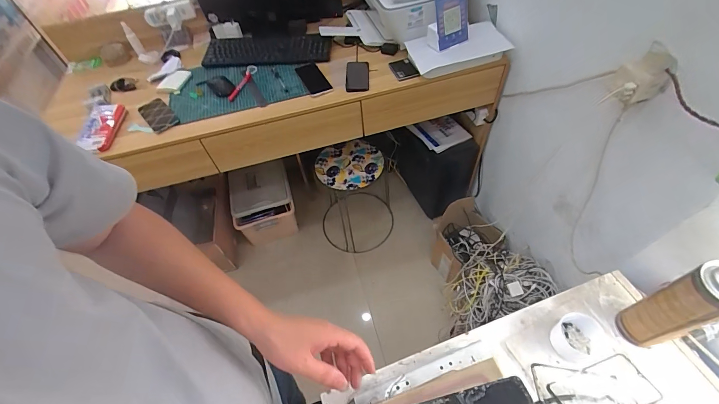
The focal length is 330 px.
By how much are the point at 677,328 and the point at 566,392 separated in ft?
0.586

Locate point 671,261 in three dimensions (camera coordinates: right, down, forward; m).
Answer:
(0.532, 0.101, 0.556)

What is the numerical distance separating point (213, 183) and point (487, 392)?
58.05 inches

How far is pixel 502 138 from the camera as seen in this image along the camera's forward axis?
1.128 m

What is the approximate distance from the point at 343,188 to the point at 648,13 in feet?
3.707

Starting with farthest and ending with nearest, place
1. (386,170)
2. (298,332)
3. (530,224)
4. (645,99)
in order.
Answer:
1. (386,170)
2. (530,224)
3. (645,99)
4. (298,332)

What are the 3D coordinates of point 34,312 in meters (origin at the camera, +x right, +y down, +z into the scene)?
(-0.186, 0.064, 0.186)

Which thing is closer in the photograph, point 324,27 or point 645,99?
point 645,99

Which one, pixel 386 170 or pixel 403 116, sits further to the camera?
pixel 386 170

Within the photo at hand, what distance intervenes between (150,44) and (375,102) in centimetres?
85.7

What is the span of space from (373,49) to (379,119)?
0.804 ft

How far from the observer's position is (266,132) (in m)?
0.964

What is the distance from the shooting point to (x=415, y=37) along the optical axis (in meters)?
0.963

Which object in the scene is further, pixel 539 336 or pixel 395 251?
pixel 395 251

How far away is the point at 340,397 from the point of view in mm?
532

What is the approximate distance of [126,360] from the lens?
0.233 meters

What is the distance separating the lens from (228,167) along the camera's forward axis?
1.019m

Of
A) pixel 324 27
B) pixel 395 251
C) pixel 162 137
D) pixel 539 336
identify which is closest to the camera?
pixel 539 336

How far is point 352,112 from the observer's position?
98.5cm

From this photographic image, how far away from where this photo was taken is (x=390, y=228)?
158.5 centimetres

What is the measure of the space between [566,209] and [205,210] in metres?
1.478

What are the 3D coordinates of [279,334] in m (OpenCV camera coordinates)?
(-0.088, 0.145, 0.355)

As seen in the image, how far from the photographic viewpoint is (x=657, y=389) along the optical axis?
0.491m
